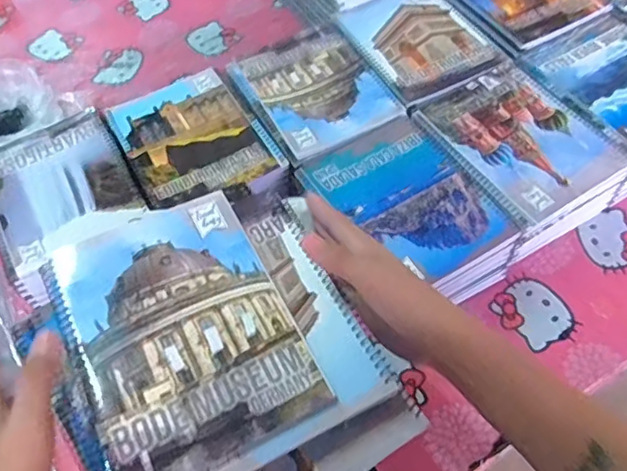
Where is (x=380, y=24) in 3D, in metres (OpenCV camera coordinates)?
(0.091, -0.284, 0.777)

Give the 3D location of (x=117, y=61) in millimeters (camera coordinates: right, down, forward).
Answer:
(-315, -280, 924)

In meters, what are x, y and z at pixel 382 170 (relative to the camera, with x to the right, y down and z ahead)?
(0.077, -0.073, 0.650)

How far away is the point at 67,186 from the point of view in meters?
0.657

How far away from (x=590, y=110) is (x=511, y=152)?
0.116 meters

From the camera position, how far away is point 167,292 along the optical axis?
426 mm

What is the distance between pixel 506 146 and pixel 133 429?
19.54 inches

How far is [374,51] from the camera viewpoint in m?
0.756

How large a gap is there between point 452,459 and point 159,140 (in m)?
0.476

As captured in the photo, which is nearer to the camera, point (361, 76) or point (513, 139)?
point (513, 139)

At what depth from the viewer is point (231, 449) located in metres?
0.366

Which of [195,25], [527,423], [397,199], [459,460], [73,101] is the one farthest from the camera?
[195,25]

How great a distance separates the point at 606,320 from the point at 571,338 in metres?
0.048

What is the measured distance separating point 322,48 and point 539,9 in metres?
0.296

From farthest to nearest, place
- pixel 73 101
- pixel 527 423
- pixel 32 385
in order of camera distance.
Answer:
1. pixel 73 101
2. pixel 527 423
3. pixel 32 385

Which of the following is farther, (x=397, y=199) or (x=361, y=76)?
(x=361, y=76)

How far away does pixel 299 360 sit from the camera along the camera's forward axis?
395 millimetres

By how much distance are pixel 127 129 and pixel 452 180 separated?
0.391 metres

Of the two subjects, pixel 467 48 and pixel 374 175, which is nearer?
pixel 374 175

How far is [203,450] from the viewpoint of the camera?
36.5 cm

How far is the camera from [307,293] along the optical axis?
43.2cm

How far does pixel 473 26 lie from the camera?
769 mm

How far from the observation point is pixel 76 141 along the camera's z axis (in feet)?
2.290
